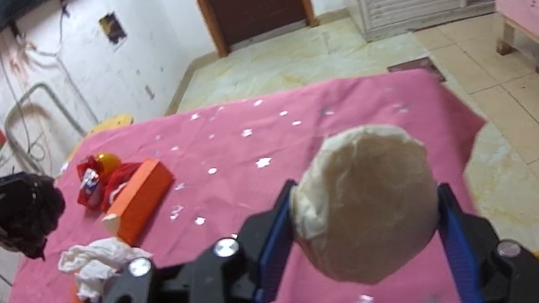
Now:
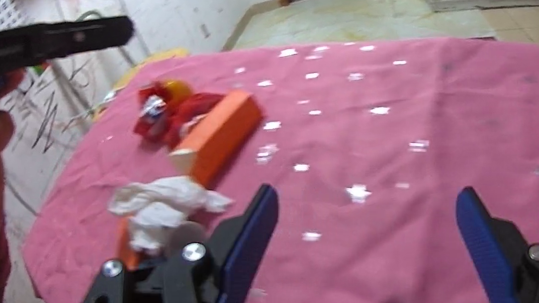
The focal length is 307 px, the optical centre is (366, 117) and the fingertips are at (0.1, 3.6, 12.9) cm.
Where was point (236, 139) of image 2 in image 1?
[153, 202]
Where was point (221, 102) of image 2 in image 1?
[137, 170]
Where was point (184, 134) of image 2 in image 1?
[111, 202]
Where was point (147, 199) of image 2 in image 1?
[86, 258]
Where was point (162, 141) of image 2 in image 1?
[100, 208]
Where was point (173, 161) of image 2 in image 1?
[106, 225]
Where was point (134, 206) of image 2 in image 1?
[77, 264]
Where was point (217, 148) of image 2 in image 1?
[136, 211]
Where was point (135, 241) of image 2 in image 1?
[80, 292]
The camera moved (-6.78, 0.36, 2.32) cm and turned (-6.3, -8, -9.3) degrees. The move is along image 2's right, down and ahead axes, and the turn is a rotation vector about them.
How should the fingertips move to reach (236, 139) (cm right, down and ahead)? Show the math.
Match in image 1: (153, 202)
Lens distortion: too large to triangulate
Depth by eye ≈ 23.8 cm
Right of the camera ≈ -10.8 cm
Down from the camera ≈ 1.9 cm
From the fingertips = (right, down, depth) - fingertips = (-10.8, 1.9, 23.8) - (0.1, 3.6, 12.9) = (-10.9, -1.7, 10.9) cm
Between the fingers? no
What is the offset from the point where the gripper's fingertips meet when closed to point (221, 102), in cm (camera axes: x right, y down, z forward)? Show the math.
Match in image 1: (137, 170)
Lens distortion: too large to triangulate
Depth by eye ≈ 24.8 cm
Right of the camera ≈ -12.8 cm
Down from the camera ≈ -1.4 cm
From the fingertips = (right, down, depth) - fingertips = (-12.8, -1.4, 24.8) - (0.1, 3.6, 12.9) = (-12.9, -5.0, 11.9) cm
Between the fingers? no
